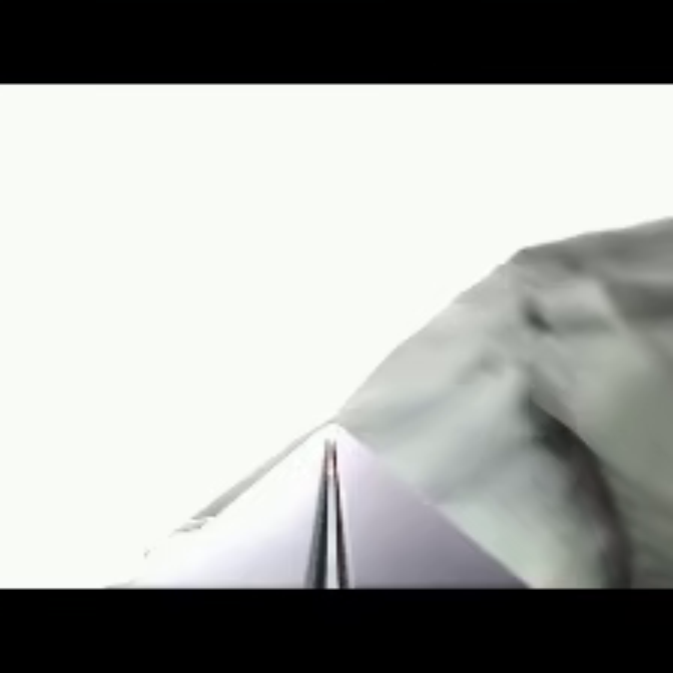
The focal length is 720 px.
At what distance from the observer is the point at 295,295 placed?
0.325 m

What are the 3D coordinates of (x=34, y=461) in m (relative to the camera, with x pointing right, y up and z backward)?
(-0.113, -0.046, -0.292)

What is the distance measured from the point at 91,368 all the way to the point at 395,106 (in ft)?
0.597

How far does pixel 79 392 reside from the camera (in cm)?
29.5

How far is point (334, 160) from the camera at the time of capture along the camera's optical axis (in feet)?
1.076

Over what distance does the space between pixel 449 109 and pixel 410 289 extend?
89mm

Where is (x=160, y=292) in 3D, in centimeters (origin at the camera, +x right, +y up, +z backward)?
(-6.4, 2.3, -30.4)

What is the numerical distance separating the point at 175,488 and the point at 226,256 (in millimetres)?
103

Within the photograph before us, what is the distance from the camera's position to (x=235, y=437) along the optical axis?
12.59 inches

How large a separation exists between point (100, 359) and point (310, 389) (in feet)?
0.308

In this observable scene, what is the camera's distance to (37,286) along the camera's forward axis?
28.8 centimetres

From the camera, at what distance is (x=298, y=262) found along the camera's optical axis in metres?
0.325

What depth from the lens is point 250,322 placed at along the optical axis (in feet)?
1.043

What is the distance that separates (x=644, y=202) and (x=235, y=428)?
25.3 cm

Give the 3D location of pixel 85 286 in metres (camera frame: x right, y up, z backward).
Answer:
(-0.093, 0.025, -0.294)

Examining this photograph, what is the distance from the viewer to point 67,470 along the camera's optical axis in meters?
0.296

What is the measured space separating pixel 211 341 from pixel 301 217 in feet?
0.225

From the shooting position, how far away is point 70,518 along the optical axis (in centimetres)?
29.7
